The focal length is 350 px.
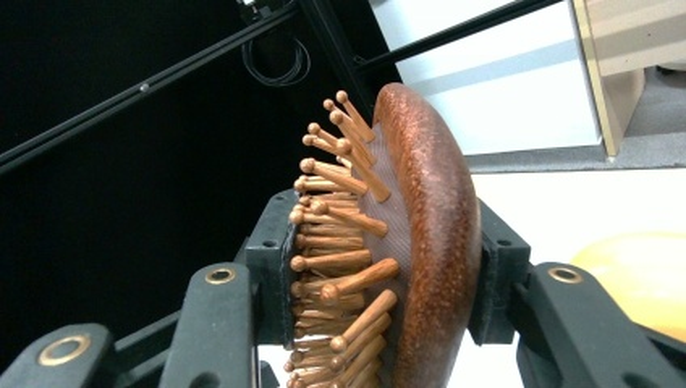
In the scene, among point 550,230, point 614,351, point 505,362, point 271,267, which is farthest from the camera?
point 550,230

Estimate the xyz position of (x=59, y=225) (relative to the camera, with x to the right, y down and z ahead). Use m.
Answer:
(-0.823, 0.093, 1.013)

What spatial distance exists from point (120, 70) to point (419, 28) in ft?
3.571

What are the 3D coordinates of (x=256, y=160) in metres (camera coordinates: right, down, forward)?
(-0.336, -0.128, 1.379)

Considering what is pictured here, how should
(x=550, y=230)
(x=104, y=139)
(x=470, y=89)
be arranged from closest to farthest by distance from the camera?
(x=550, y=230), (x=104, y=139), (x=470, y=89)

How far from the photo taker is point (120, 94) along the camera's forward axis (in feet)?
3.382

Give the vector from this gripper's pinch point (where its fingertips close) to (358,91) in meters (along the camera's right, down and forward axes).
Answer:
(0.057, -0.423, 1.317)

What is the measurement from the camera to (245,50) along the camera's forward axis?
1335 millimetres

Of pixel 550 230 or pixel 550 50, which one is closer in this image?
pixel 550 230

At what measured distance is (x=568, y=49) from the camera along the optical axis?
1.154 m

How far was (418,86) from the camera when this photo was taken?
160.6 cm

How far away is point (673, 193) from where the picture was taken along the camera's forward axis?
33.3 cm

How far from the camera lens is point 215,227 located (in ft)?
4.242

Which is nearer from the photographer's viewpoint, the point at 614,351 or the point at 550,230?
the point at 614,351

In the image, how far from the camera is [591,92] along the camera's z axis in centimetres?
120.2

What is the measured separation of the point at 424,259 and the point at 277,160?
1404 millimetres

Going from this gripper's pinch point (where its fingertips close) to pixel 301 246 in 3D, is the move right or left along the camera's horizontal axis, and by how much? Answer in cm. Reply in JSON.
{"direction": "left", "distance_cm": 1.9}

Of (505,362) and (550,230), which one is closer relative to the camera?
(505,362)

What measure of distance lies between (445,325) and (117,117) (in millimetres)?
1253

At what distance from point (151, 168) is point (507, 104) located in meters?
1.332

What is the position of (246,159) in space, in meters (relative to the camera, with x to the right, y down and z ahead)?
(-0.368, -0.132, 1.354)

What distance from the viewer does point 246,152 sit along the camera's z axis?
1.353 metres

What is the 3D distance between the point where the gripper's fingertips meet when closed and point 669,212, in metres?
0.346

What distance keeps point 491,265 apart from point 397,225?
0.073 ft

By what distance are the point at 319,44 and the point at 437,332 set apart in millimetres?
1498

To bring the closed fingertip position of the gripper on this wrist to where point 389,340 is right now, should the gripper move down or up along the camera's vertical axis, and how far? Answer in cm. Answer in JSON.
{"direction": "down", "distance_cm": 2.7}

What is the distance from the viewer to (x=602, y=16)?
106.8 centimetres
